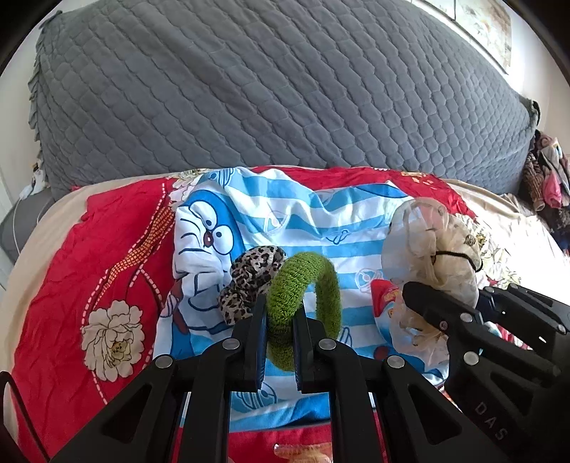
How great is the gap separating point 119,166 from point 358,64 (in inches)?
23.54

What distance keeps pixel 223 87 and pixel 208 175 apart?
271 millimetres

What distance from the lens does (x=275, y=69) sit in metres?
0.34

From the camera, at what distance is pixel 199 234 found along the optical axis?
8.22 inches

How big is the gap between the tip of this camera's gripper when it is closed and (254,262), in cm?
7.3

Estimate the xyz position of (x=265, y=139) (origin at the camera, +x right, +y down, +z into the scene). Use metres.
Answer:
(-0.035, -0.226, 0.436)

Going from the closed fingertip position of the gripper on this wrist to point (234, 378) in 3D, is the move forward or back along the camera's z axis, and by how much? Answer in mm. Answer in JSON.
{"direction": "back", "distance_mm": 64}

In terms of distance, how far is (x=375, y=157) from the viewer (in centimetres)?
49.6

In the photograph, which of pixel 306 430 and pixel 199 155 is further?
pixel 199 155

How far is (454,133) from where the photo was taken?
18.31 inches

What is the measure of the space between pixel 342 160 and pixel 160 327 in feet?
1.64

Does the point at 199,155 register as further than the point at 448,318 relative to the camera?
Yes

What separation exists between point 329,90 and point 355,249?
35.8 centimetres

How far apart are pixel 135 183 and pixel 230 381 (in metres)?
0.39

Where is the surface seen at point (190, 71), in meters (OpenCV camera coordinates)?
(-0.183, -0.346, 0.311)

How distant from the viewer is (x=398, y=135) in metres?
0.47

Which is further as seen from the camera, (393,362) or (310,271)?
(310,271)

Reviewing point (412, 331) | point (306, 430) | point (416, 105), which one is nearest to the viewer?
point (412, 331)

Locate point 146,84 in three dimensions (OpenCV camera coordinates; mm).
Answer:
(-280, -331, 300)

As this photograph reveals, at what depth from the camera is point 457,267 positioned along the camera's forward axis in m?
0.09

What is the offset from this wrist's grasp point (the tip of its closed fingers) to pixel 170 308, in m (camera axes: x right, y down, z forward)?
(-0.088, 0.016, 0.022)

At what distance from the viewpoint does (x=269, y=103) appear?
38.6 centimetres

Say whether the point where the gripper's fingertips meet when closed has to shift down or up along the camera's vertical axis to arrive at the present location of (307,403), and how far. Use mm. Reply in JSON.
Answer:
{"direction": "down", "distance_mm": 78}

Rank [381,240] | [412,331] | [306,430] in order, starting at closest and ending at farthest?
[412,331]
[306,430]
[381,240]

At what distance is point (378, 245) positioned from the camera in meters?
0.27

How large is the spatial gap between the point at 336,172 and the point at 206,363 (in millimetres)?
411

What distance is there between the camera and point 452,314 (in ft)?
0.26
